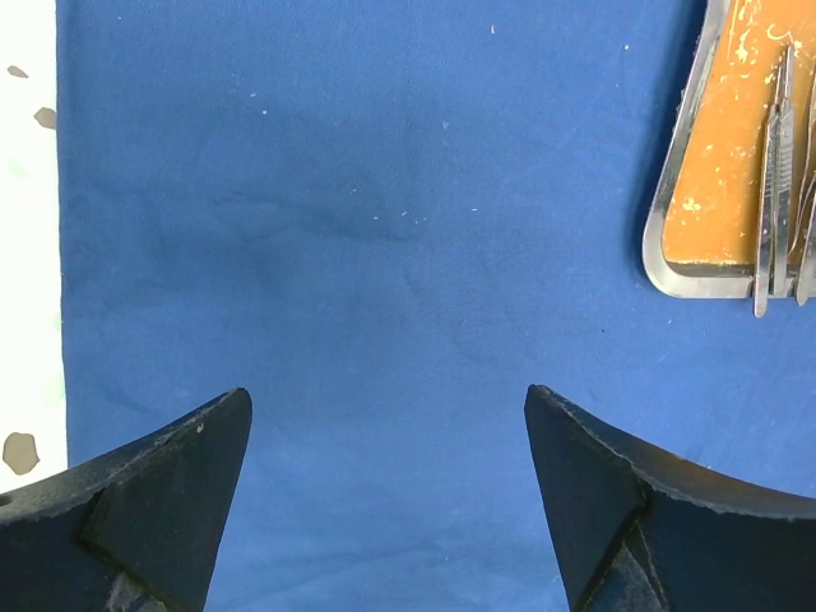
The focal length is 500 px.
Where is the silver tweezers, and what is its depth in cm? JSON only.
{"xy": [778, 165], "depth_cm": 24.4}
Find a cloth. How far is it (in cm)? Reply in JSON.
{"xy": [358, 211], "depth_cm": 19.8}
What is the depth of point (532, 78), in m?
0.199
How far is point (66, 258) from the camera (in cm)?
17.4
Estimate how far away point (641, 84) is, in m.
0.215
